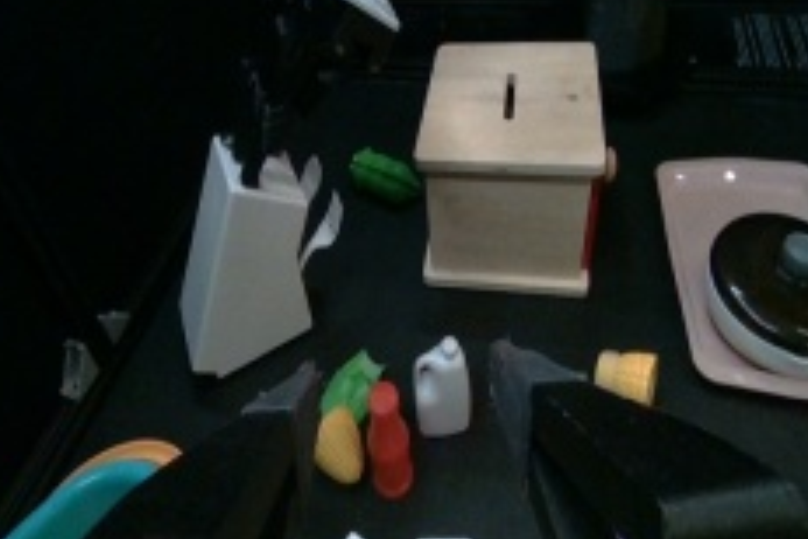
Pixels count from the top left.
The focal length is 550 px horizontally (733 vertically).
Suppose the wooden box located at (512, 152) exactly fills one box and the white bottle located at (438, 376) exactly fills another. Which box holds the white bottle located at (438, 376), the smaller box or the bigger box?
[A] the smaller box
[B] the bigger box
A
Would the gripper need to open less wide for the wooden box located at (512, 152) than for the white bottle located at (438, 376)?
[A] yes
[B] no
B
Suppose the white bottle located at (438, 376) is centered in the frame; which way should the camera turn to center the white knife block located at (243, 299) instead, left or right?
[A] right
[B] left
B
